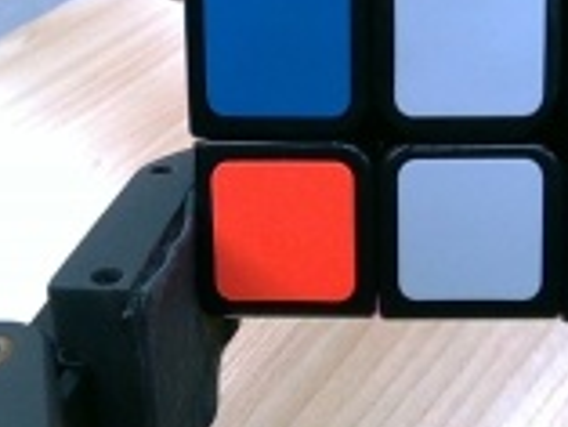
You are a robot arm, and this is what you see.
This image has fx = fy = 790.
Q1. checking depth order, pixel <175, 421> or pixel <273, 374> nearer the camera?
A1. pixel <175, 421>

Q2. Determine whether pixel <392, 370> is located at a distance greater than 4 in from the camera. (yes/no)
A2. yes

Q3. please estimate depth for pixel <95, 30>
A3. approx. 18.2 in

Q4. If I'm looking through this camera, how far away is pixel <544, 34>?
A4. approx. 3.1 in

Q5. Compute the depth of pixel <454, 197> in camera coordinates.
A5. approx. 3.3 in

Q6. What's the range from the camera to pixel <30, 392>?
A6. approx. 2.7 in

